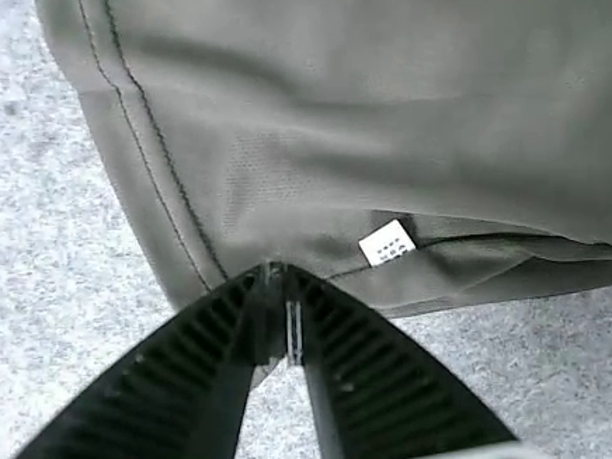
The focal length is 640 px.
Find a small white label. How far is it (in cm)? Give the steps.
Location: (386, 243)
Opposite edges: (365, 257), (406, 233)
Span in pixels = sqrt((406 - 365)^2 + (257 - 233)^2) = 48 px
Real span: about 1.5 cm
Depth = focal length * real span / span in pixels = 640 * 1.5 / 48 = 20.0 cm
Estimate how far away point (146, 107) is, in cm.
18.6
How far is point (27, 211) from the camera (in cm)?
21.1
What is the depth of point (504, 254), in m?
0.20
